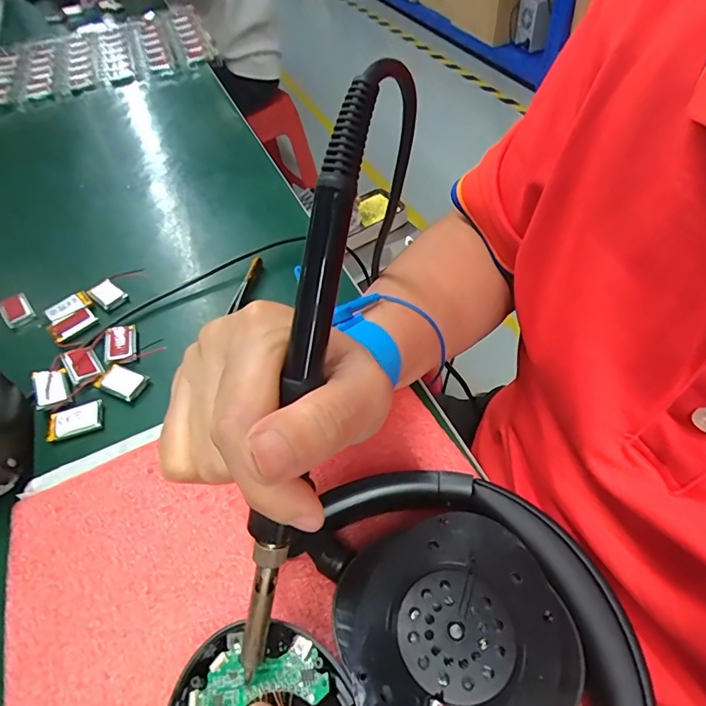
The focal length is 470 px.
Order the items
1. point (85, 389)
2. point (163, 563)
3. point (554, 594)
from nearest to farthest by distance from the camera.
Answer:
1. point (554, 594)
2. point (163, 563)
3. point (85, 389)

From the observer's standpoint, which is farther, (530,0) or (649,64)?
(530,0)

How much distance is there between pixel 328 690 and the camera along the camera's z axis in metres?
0.176

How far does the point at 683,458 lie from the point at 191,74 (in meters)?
0.775

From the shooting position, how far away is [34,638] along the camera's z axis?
211 millimetres

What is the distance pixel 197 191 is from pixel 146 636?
382mm

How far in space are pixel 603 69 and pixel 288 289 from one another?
0.275 metres

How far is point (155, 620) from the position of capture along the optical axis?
213 millimetres

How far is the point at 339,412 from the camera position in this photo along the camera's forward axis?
0.140 m

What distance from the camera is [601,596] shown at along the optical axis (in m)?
0.178

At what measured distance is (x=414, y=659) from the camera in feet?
0.531

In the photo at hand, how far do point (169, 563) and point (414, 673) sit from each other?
130 mm

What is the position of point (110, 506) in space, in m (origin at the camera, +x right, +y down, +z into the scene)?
(-0.129, 0.082, 0.248)

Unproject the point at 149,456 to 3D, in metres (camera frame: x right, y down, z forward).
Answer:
(-0.116, 0.059, 0.265)

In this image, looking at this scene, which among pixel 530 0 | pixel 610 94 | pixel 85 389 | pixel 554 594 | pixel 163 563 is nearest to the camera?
pixel 554 594

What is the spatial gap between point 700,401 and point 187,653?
236mm

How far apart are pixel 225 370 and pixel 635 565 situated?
0.775 feet

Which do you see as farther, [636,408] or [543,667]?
[636,408]

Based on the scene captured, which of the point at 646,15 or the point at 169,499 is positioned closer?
the point at 646,15

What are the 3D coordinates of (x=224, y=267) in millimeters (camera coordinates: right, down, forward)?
(-101, -67, 366)

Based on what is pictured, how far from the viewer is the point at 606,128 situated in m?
0.209

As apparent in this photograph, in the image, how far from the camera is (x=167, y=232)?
1.361 feet

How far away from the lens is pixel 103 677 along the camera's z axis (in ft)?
0.657
